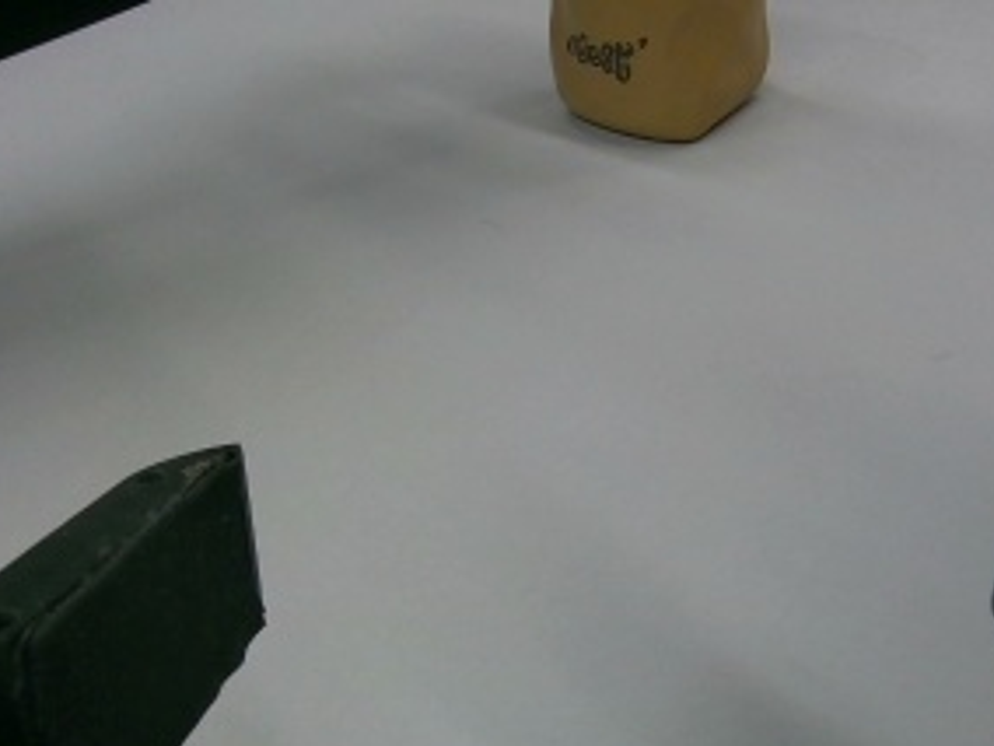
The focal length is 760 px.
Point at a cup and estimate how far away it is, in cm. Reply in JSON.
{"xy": [659, 64], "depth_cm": 26.6}
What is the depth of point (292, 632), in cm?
16.9
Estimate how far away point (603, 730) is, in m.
0.144
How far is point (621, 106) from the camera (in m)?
0.283
